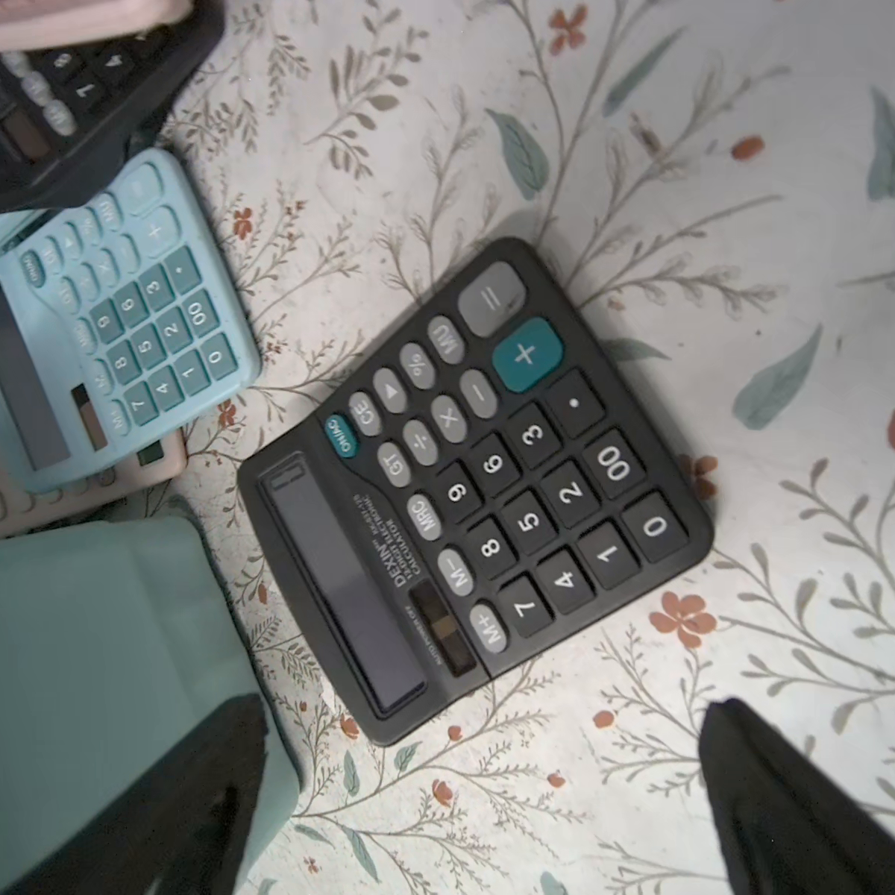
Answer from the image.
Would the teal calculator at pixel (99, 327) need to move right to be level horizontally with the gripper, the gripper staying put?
Yes.
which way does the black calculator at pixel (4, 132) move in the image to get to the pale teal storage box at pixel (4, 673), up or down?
Down.
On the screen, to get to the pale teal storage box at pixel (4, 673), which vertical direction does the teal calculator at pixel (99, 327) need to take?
Down.
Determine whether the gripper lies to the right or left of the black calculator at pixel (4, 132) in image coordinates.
Right.
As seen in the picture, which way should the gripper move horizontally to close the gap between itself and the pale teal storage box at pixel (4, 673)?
Left.
